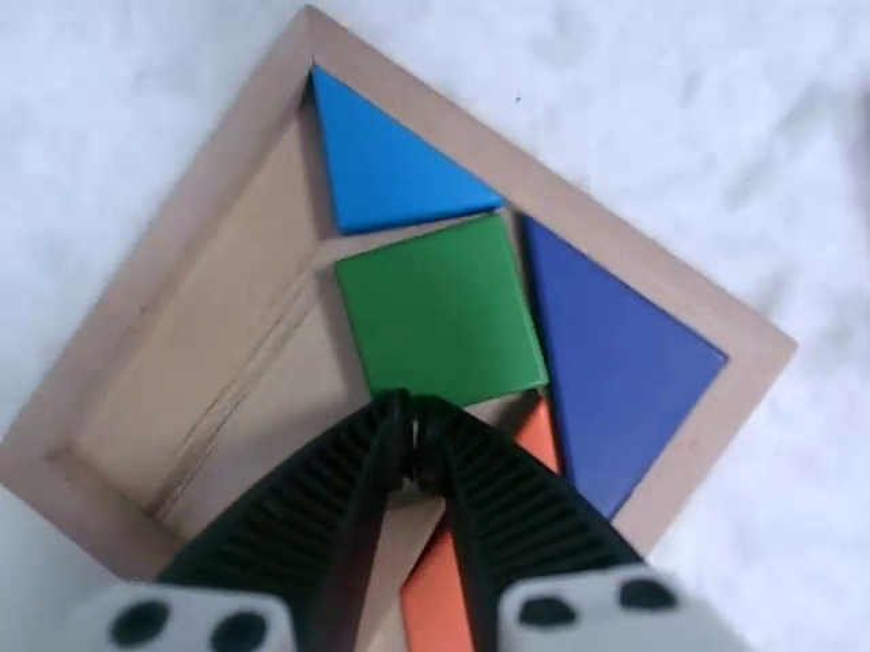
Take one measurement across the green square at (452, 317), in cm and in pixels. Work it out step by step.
Physical size ≈ 3.7 cm
Edges: (356, 345), (525, 296)
Size in pixels = √((525 − 356)² + (345 − 296)²) = 176 px
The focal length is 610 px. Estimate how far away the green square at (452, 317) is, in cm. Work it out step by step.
Distance = focal length × physical size ÷ size in pixels = 610 × 3.7 ÷ 176 = 12.8 cm
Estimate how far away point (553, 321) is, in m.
0.127
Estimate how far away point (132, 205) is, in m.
0.138
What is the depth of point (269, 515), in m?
0.093
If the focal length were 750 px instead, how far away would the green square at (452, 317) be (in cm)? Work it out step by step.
Distance = focal length × physical size ÷ size in pixels = 750 × 3.7 ÷ 176 = 15.8 cm
